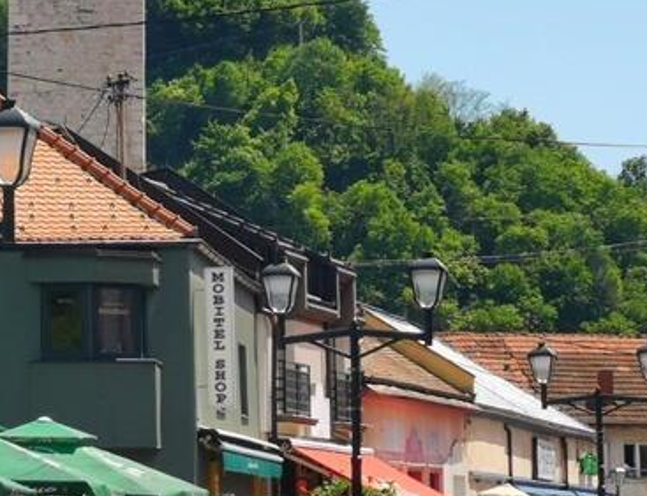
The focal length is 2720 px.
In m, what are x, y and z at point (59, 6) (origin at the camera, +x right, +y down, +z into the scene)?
(-6.39, -5.83, 65.40)

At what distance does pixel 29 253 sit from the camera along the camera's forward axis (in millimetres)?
38028

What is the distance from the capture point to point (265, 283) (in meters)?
29.1

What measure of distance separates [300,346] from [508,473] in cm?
1943

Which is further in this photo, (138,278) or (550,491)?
(550,491)

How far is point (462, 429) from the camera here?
205ft

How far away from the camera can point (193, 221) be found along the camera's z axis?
46.5 meters

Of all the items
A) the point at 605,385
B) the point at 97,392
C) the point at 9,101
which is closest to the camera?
the point at 9,101

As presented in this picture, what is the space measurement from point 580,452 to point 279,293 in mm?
52058

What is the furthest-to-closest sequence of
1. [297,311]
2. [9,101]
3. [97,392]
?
[297,311] → [97,392] → [9,101]

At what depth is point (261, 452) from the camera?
42.1 meters

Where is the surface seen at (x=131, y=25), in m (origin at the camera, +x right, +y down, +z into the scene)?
(-4.60, -5.32, 64.96)

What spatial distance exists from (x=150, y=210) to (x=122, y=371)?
2710mm

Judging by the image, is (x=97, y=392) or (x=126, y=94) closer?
(x=97, y=392)

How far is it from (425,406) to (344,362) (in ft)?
20.0

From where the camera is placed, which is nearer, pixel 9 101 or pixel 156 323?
pixel 9 101

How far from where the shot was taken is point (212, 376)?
3950 cm

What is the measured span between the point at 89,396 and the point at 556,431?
37.8m

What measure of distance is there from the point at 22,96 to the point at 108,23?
2.78 metres

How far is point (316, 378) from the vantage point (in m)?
50.3

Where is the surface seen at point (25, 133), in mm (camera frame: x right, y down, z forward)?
(-2093, -805, 19034)

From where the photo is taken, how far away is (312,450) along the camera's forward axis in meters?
46.7

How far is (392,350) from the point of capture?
60100 mm
